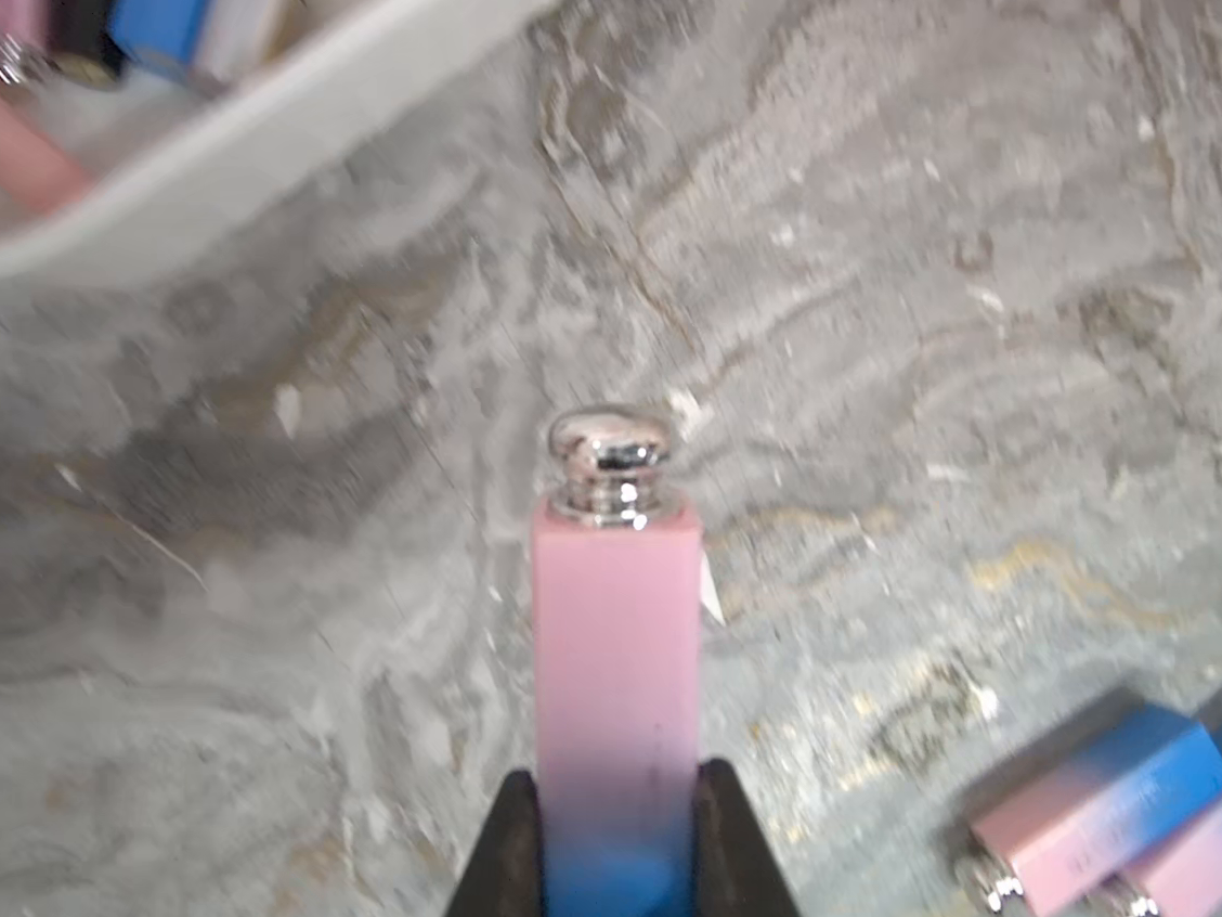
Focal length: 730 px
Does the pink-and-blue square lipstick tube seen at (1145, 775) lie within pixel columns 0 to width / 2? No
If the camera pans right, does the shallow white plastic storage box seen at (206, 165) leave the frame earlier or later than whatever is at the centre right now? Earlier
